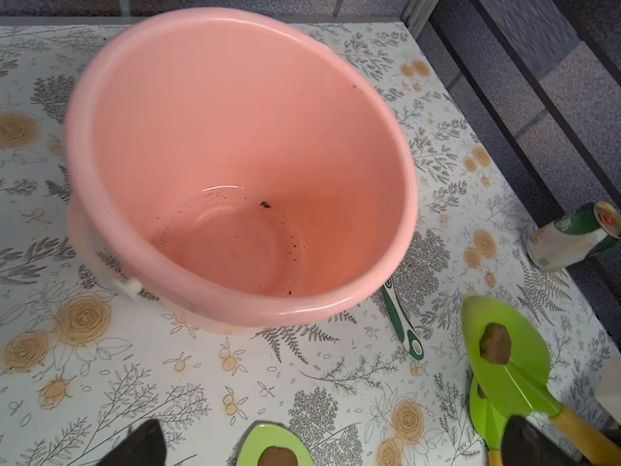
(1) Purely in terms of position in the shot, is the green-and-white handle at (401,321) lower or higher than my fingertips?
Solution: higher
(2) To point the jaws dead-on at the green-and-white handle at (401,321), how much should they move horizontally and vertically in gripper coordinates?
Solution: right 8.4 cm, down 17.6 cm
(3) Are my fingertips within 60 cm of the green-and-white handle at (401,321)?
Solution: yes
